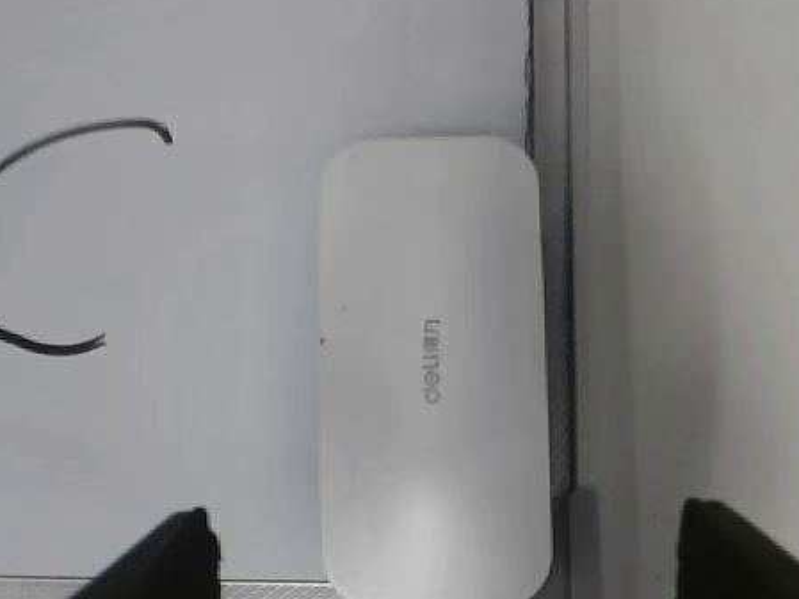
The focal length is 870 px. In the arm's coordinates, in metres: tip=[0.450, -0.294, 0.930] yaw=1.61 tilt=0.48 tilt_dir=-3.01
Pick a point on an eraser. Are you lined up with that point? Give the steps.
Eraser: pixel (436, 370)
Going straight down, the gripper lands at: (456, 497)
Offset right in the image ≈ -0.005 m
Offset up in the image ≈ 0.034 m
Image right, in the arm's axes = (cos(yaw), sin(yaw)) = (cos(1.61), sin(1.61)) = (-0.039, 0.999)
Image up, in the arm's axes = (-sin(yaw), cos(yaw)) = (-0.999, -0.039)
Move = offset right * image right + offset up * image up = -0.005 * (-0.039, 0.999) + 0.034 * (-0.999, -0.039) = (-0.034, -0.006) m
Target = tip + move = (0.450, -0.294) + (-0.034, -0.006) = (0.416, -0.300) m
Distance to move = sqrt((-0.034)^2 + (-0.006)^2) = 0.035 m
Lined up (within 0.02 m)? 0.035 >= 0.02, so no
